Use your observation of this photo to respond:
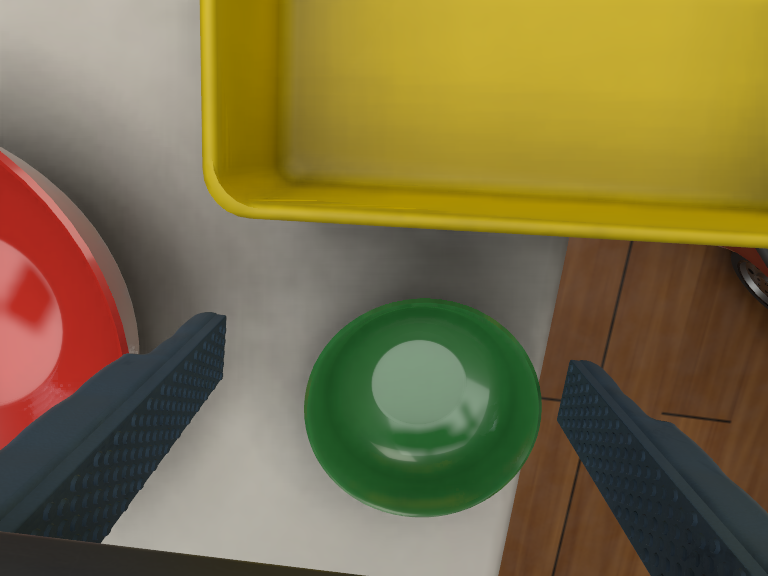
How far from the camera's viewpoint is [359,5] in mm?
215

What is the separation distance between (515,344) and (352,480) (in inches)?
3.33

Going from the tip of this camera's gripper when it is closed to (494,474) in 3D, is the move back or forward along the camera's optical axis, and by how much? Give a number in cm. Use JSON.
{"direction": "forward", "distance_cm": 2.4}

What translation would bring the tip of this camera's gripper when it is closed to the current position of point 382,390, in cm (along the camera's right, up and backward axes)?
(-0.4, -1.5, -4.1)

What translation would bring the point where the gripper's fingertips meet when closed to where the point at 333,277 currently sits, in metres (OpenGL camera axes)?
(-0.025, 0.033, -0.037)

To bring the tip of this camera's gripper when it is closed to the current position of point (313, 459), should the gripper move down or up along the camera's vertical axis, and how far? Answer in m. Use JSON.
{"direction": "down", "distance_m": 0.049}

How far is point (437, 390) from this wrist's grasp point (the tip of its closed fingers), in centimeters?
4.8

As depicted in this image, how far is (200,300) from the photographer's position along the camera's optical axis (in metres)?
0.246

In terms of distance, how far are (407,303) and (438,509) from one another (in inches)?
3.38

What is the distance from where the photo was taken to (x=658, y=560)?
0.429 feet

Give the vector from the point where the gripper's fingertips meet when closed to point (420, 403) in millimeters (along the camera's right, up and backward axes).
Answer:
(12, -21, -42)

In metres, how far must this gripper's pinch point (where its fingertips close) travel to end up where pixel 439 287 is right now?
0.051

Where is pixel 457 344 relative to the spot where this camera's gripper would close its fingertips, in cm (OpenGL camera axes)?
(2.7, 0.5, -3.4)

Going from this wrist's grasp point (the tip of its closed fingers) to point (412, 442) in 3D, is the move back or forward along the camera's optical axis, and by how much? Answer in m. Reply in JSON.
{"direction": "forward", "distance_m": 0.044}

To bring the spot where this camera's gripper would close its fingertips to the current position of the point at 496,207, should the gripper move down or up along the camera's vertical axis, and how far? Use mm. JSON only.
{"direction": "up", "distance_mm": 53}

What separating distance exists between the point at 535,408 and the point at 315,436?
0.084 metres

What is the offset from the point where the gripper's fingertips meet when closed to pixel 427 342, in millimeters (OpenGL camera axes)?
(14, 6, -36)

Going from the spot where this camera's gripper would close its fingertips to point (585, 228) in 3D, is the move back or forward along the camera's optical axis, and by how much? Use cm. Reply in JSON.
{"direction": "back", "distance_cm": 5.9}

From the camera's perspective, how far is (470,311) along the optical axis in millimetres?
209

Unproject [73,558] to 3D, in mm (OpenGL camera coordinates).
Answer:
(-37, -33, -70)
